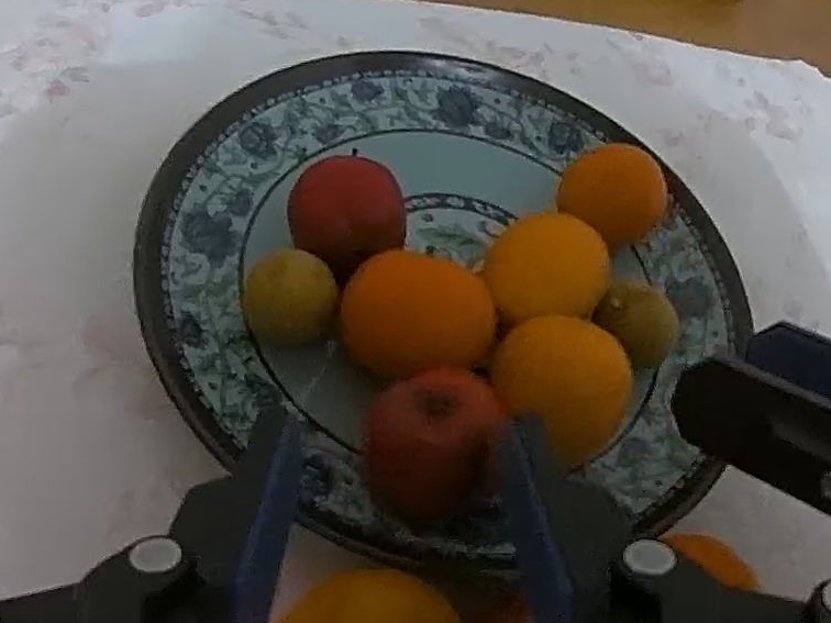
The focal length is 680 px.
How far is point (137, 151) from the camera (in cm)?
20.4
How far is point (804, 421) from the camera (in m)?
0.101
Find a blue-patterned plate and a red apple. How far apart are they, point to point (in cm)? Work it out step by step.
Blue-patterned plate: pixel (205, 231), depth ≈ 17.5 cm
Red apple: pixel (435, 440), depth ≈ 12.8 cm
Gap in the image plane ≈ 7.2 cm
Depth gap = 17.5 − 12.8 = 4.7 cm
Total distance = √(gap in the image plane² + depth gap²) = √(7.2² + 4.7²) = 8.6 cm
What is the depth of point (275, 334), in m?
0.155
